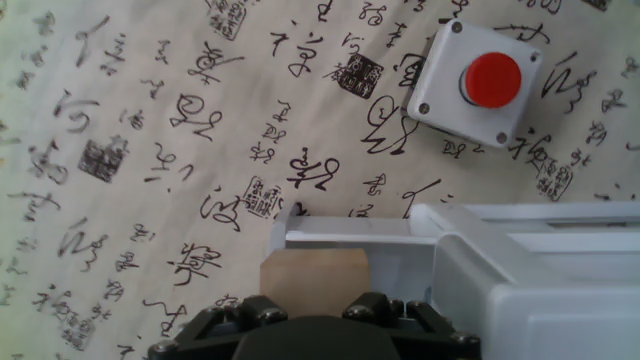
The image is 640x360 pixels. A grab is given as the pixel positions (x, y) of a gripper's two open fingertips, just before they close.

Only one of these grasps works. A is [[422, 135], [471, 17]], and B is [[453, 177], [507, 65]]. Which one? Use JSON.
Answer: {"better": "A", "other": "finger_hits_object"}

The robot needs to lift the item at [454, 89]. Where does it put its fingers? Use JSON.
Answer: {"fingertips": [[409, 62], [529, 108]]}

